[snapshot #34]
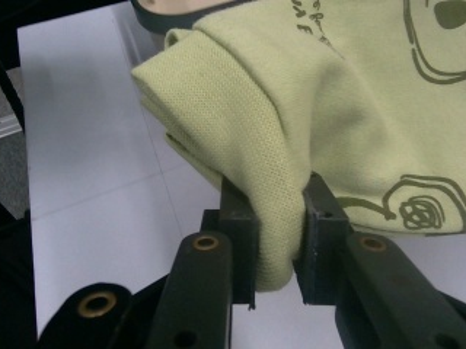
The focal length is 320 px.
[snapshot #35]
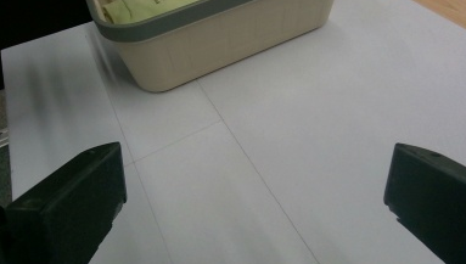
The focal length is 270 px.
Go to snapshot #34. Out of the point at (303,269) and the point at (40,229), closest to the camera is the point at (303,269).
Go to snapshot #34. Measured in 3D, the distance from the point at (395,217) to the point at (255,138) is 6.1 centimeters.
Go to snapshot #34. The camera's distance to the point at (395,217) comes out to 10.8 centimeters.
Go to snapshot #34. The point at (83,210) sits 24.9 centimeters from the camera.
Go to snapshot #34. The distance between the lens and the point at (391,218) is 10.8 centimeters.
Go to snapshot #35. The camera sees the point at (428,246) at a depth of 7.4 centimeters.
